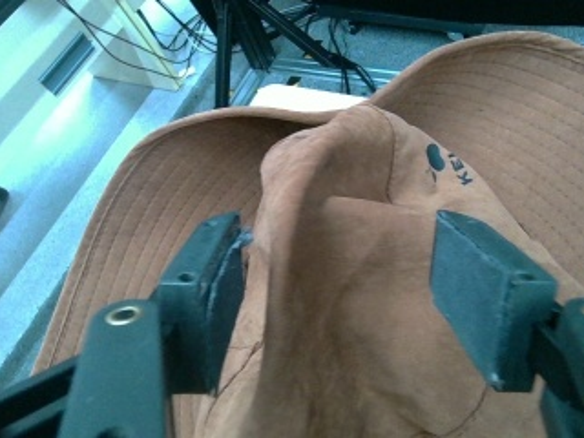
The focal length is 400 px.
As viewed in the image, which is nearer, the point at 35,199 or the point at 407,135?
the point at 407,135

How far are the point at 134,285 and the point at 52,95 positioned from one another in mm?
1281

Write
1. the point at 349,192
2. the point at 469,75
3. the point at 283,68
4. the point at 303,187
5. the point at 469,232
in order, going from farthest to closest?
1. the point at 283,68
2. the point at 469,75
3. the point at 349,192
4. the point at 303,187
5. the point at 469,232

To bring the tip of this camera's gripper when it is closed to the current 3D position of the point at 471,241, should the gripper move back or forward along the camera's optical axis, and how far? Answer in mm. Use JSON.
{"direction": "back", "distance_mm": 30}

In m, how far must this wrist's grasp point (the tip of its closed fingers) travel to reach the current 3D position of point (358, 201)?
0.02

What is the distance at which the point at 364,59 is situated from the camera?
1450mm

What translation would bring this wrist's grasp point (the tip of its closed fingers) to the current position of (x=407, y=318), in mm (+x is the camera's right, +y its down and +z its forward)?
(27, 25, 16)

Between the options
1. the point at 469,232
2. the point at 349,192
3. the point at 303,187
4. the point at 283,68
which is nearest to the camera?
the point at 469,232

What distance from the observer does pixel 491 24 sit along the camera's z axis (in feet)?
3.91

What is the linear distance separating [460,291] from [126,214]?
0.21 metres

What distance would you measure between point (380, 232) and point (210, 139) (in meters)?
0.14

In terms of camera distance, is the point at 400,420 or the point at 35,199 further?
the point at 35,199

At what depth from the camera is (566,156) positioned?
0.21 m

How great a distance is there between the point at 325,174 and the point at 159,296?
70mm

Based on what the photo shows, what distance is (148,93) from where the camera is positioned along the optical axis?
168.3cm

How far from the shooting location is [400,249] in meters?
0.13

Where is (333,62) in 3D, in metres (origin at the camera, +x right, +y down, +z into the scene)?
(0.147, -0.555, 1.406)

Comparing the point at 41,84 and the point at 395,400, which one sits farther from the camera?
the point at 41,84

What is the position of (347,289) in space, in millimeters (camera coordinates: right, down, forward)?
(18, 23, 130)

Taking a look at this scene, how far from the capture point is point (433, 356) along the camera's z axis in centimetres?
12.6

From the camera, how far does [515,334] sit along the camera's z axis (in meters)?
0.07

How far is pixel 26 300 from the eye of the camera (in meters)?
1.38

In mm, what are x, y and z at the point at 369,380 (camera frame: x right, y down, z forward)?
(26, 53, 130)

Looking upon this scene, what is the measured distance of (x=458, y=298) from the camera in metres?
0.09

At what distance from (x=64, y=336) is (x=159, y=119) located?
1485 mm

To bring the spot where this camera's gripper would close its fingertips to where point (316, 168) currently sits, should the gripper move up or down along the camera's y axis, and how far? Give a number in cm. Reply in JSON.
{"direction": "up", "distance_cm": 2.3}

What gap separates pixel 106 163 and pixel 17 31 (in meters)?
0.56
